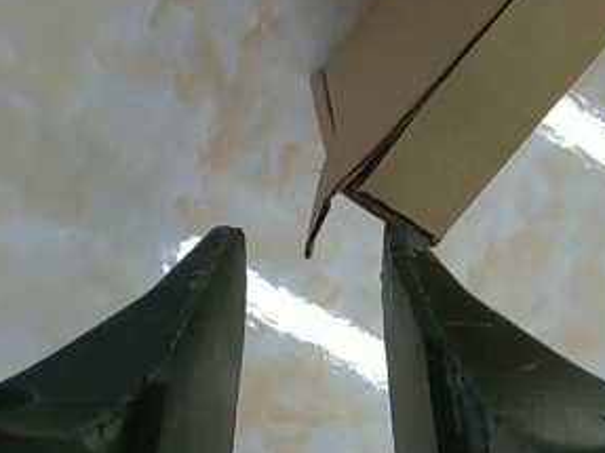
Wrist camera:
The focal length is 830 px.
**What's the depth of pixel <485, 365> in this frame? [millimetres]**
86 mm.

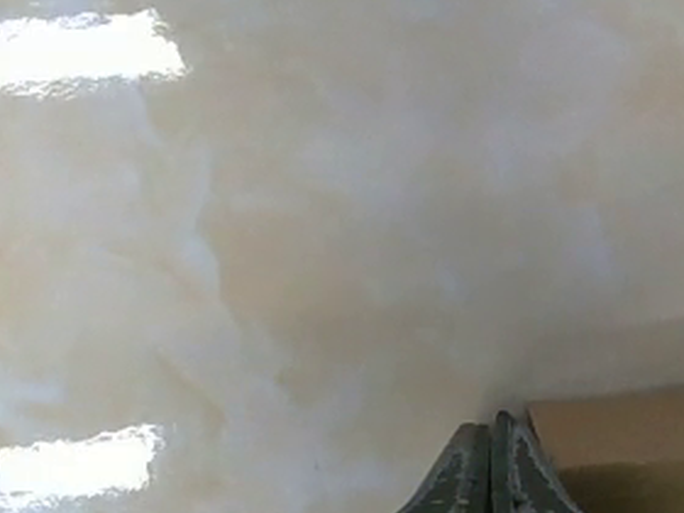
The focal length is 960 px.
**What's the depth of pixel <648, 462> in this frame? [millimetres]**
126 mm.

